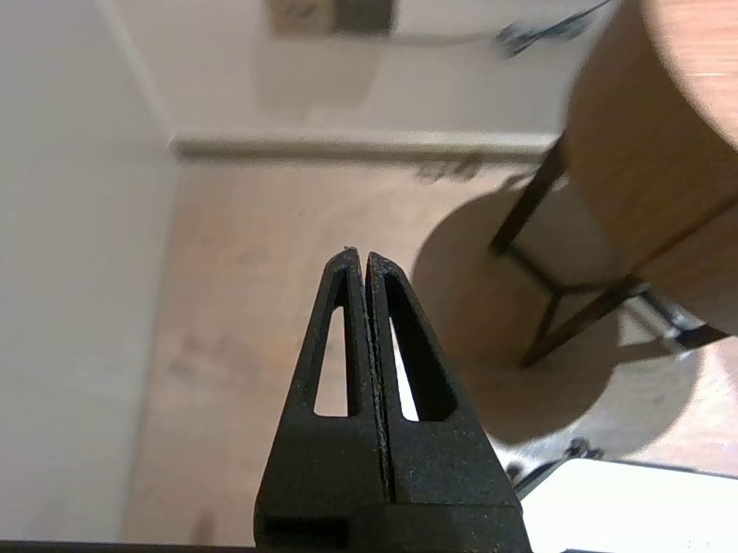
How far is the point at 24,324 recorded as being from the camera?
53.4cm

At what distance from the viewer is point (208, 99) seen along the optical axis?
93.2 centimetres

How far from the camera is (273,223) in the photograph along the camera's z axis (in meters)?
1.068

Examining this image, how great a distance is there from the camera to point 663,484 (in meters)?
0.609

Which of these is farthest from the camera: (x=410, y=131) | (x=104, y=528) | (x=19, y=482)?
(x=410, y=131)

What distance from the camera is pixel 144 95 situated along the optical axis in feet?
2.833

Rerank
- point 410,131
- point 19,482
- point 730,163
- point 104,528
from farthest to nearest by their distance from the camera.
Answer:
1. point 410,131
2. point 104,528
3. point 19,482
4. point 730,163

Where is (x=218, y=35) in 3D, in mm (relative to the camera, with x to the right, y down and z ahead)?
(-242, -388, 788)

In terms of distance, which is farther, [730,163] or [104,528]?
[104,528]

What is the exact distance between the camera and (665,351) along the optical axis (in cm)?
98.0

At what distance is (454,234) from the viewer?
1073mm

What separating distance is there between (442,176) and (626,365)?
518 millimetres

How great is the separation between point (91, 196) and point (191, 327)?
0.371 m

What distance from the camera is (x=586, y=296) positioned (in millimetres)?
1014

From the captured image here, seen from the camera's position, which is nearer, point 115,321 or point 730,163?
point 730,163

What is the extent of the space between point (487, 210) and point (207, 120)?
0.613 m

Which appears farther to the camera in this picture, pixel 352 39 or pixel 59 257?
pixel 352 39

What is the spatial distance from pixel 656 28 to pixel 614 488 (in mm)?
489

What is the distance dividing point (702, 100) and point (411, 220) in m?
0.735

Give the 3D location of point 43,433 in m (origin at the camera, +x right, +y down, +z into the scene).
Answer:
(-0.400, 0.193, 0.576)

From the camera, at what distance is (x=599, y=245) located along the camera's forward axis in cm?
106.1

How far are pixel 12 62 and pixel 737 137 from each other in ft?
2.103

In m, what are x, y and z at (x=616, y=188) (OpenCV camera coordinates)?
(0.217, -0.078, 0.464)
